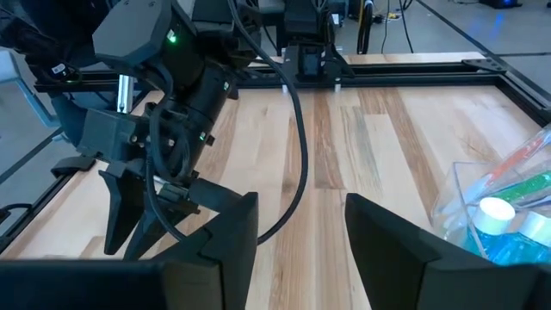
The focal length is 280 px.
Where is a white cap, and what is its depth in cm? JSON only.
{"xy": [494, 214], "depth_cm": 21.1}
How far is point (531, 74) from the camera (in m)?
2.357
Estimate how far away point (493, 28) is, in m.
3.198
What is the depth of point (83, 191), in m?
0.393
